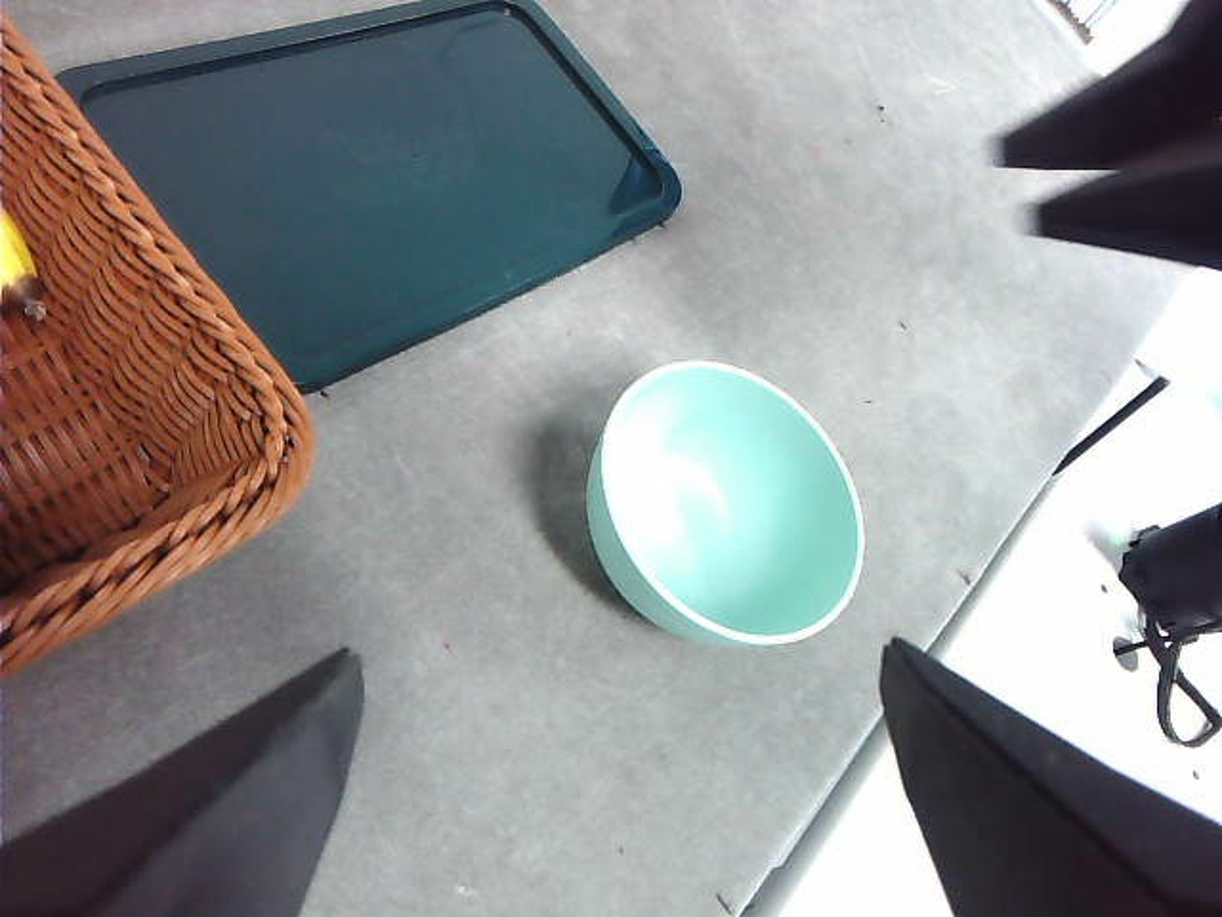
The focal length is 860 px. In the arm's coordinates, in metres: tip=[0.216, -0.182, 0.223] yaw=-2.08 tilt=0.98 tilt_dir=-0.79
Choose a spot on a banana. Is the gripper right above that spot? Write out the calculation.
Banana: pixel (23, 291)
Where the gripper would land: (391, 865)
Offset right in the picture ≈ -0.142 m
Offset up in the picture ≈ 0.148 m
Picture right, in the arm's axes = (cos(yaw), sin(yaw)) = (cos(-2.08), sin(-2.08)) = (-0.487, -0.873)
Picture up, in the arm's axes = (-sin(yaw), cos(yaw)) = (0.873, -0.487)
Move = offset right × picture right + offset up × picture up = -0.142 × (-0.487, -0.873) + 0.148 × (0.873, -0.487) = (0.198, 0.052) m
Target = tip + move = (0.216, -0.182) + (0.198, 0.052) = (0.414, -0.130) m
Length of the move = √(0.198² + 0.052²) = 0.205 m
Lined up (within 0.02 m)? 0.205 ≥ 0.02, so no
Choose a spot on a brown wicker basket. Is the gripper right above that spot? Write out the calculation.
Brown wicker basket: pixel (159, 438)
Where the gripper would land: (391, 865)
Offset right in the picture ≈ -0.098 m
Offset up in the picture ≈ 0.122 m
Picture right, in the arm's axes = (cos(yaw), sin(yaw)) = (cos(-2.08), sin(-2.08)) = (-0.487, -0.873)
Picture up, in the arm's axes = (-sin(yaw), cos(yaw)) = (0.873, -0.487)
Move = offset right × picture right + offset up × picture up = -0.098 × (-0.487, -0.873) + 0.122 × (0.873, -0.487) = (0.154, 0.026) m
Target = tip + move = (0.216, -0.182) + (0.154, 0.026) = (0.370, -0.156) m
Length of the move = √(0.154² + 0.026²) = 0.156 m
Lined up (within 0.02 m)? 0.156 ≥ 0.02, so no
